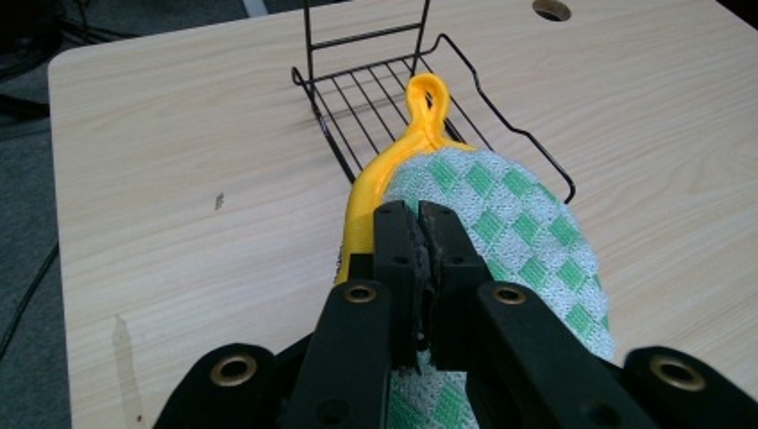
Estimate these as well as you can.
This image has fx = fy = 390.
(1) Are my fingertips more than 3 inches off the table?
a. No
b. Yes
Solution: b. Yes
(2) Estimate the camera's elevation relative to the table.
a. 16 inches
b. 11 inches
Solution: b. 11 inches
